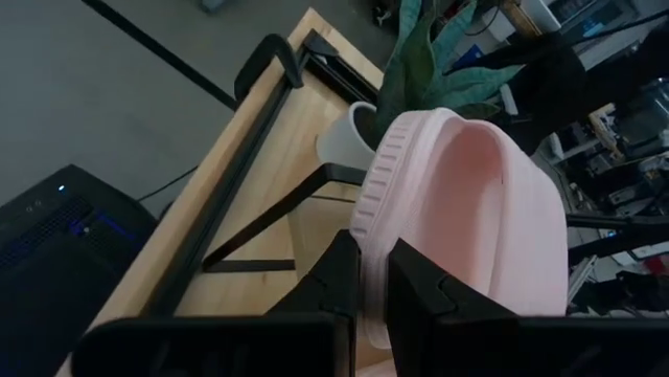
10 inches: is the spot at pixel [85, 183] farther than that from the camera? yes
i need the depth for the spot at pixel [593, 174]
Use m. 4.764 meters
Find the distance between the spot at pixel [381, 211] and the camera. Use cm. 9.6 centimeters
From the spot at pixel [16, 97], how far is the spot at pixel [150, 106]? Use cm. 37.7 centimeters
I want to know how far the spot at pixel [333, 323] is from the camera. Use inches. 1.4 inches
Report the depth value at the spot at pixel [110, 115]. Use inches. 46.3 inches
